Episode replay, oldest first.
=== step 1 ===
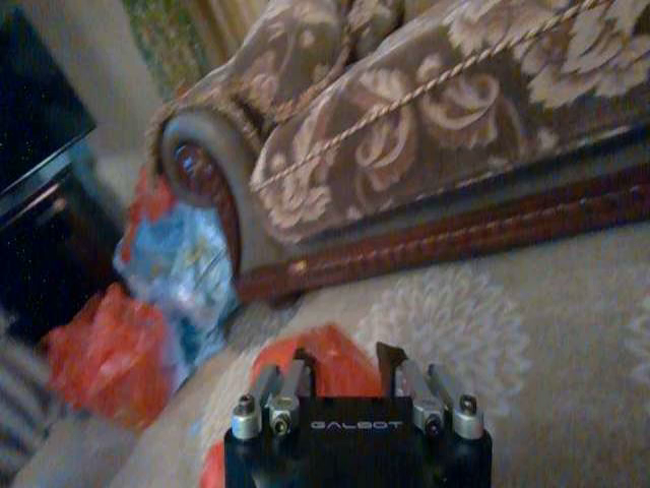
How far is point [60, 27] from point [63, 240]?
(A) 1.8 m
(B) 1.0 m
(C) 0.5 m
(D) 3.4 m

(B)

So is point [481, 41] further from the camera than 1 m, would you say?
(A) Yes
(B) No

(B)

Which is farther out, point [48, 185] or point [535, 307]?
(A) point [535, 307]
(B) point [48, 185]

(B)

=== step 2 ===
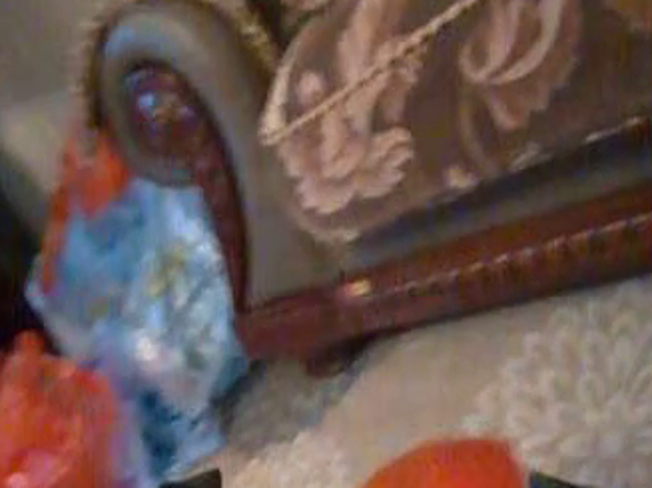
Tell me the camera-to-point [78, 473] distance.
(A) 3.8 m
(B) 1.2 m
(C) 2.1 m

(B)

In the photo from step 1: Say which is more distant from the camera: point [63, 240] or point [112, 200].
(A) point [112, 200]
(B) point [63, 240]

(A)

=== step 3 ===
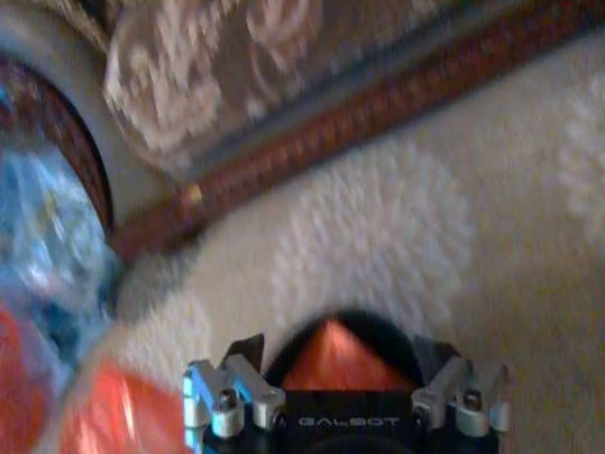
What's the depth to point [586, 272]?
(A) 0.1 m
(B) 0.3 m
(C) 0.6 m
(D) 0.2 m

(C)

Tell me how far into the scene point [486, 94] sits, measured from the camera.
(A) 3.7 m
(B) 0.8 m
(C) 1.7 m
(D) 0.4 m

(B)

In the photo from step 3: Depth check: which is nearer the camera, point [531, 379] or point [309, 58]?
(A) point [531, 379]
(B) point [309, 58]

(A)

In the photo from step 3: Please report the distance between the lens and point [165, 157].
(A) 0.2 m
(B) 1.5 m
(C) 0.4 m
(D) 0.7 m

(D)

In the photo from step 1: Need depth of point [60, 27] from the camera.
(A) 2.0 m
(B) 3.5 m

(A)

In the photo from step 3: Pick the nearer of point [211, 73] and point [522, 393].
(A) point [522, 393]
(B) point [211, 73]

(A)

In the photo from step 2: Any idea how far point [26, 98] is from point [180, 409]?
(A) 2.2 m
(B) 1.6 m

(B)

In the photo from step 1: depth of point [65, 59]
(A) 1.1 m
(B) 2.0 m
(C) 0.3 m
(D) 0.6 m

(B)

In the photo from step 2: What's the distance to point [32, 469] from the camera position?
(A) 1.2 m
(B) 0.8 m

(A)

